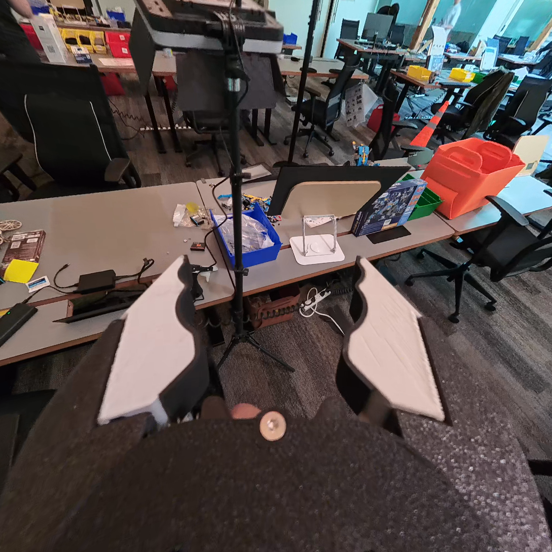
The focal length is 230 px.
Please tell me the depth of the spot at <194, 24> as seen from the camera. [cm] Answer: 33.0cm.
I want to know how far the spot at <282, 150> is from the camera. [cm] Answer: 305.3cm.
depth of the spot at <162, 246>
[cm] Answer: 95.1cm.
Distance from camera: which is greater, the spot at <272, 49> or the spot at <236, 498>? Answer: The spot at <272, 49>.
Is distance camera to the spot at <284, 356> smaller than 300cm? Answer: Yes.
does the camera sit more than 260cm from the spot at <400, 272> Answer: No.
